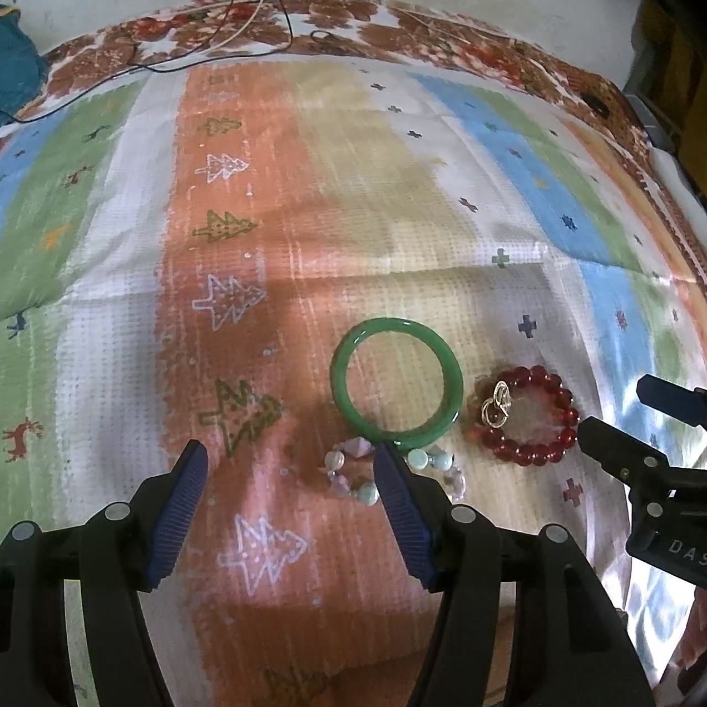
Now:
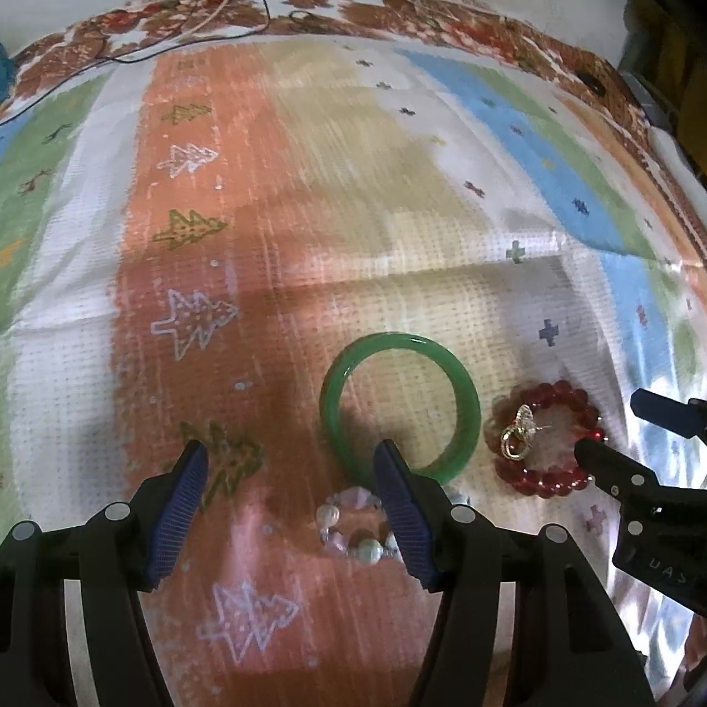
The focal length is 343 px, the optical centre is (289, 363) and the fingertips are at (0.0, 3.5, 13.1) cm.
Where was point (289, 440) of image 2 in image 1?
[304, 398]
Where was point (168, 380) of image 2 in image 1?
[206, 346]
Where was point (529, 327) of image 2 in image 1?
[509, 321]
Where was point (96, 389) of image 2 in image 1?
[141, 351]
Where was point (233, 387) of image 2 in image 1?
[261, 353]
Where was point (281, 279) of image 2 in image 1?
[302, 271]
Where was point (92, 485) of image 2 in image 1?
[132, 431]
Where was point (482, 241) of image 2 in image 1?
[471, 248]
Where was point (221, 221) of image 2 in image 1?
[251, 222]
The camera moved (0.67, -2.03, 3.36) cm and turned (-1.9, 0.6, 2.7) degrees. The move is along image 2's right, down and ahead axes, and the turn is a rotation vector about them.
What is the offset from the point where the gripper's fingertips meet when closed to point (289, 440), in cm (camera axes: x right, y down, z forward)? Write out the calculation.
Match in image 1: (304, 398)
Lens distortion: small
Corrected for the turn = (304, 398) rotated by (1.9, -0.6, -2.7) degrees = (302, 386)
Parallax in y = 386 - 440 = -54 px
Pixels from centre = 386 - 363 = 23 px
Depth = (focal length * move down - pixels from centre * move ahead) / parallax = (343 * (-2.03) - 23 * 3.36) / (-54) = (-696.29 - 77.28) / (-54) = -773.57 / (-54) = 14.3 cm
Right of the camera = (x - centre x) * depth / focal length = (289 - 289) * 14.3 / 343 = 0.0 cm
Down from the camera = (y - centre y) * depth / focal length = (440 - 363) * 14.3 / 343 = 3.2 cm
From the fingertips = (right, down, depth) - fingertips = (0.0, 3.2, 14.3) - (0.0, 3.5, 13.1) = (0.0, -0.3, 1.2) cm
Between the fingers? maybe
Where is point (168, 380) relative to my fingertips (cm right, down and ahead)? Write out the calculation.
Match in image 1: (206, 346)
Lens distortion: small
Corrected for the turn = (206, 346) rotated by (1.9, -0.6, -2.7) degrees = (201, 339)
Parallax in y = 339 - 380 = -41 px
Pixels from centre = 339 - 363 = -24 px
Depth = (focal length * move down - pixels from centre * move ahead) / parallax = (343 * (-2.03) - (-24) * 3.36) / (-41) = (-696.29 - (-80.64)) / (-41) = -615.65 / (-41) = 15.0 cm
Right of the camera: about -5.6 cm
Down from the camera: about 0.8 cm
From the fingertips = (right, down, depth) - fingertips = (-5.6, 0.8, 15.0) - (0.0, 3.5, 13.1) = (-5.6, -2.7, 1.9) cm
Between the fingers? no
